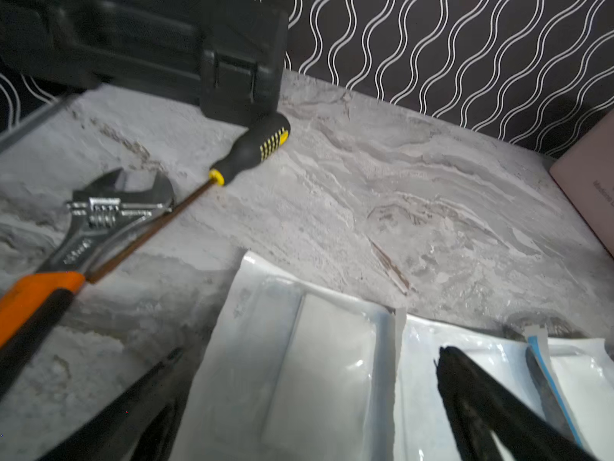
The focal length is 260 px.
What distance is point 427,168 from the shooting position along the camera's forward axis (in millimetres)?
312

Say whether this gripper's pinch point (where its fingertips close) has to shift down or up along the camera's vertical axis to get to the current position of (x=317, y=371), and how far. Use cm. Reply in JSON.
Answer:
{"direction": "down", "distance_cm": 2.7}

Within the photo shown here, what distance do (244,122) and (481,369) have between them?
0.848ft

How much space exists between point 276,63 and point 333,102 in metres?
0.127

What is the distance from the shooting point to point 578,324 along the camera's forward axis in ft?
0.726

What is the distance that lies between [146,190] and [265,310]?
0.111 m

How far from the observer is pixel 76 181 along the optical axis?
18.6 centimetres

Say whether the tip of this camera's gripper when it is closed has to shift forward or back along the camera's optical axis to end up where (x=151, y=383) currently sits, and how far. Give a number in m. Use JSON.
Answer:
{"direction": "back", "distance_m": 0.018}

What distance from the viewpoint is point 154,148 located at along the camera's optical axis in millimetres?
222

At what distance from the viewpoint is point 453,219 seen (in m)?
0.266

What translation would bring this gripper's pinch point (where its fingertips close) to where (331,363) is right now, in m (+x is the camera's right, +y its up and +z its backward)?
(0.010, -0.025, -0.054)

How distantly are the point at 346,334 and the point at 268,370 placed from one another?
1.99 inches

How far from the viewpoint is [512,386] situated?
0.548 feet

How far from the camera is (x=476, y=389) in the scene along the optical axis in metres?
0.078

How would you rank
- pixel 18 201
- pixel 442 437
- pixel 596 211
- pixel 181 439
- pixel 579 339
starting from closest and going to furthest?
pixel 181 439, pixel 442 437, pixel 18 201, pixel 579 339, pixel 596 211

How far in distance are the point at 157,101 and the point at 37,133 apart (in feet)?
0.311

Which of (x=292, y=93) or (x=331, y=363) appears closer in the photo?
(x=331, y=363)

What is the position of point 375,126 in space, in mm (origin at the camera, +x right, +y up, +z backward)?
(93, 132, -339)

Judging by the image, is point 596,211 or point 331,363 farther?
point 596,211

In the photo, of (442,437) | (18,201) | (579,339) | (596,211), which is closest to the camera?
(442,437)

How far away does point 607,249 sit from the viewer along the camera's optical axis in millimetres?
296

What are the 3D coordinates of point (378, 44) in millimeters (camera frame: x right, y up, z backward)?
(108, 263, -373)

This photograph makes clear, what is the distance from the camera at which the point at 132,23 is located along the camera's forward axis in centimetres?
23.2

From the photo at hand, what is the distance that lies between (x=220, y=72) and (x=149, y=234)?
0.147 meters

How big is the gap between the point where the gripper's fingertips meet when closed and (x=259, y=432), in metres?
0.060

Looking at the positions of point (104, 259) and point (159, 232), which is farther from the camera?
point (159, 232)

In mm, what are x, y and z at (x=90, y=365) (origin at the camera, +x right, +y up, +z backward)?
(-101, -59, -128)
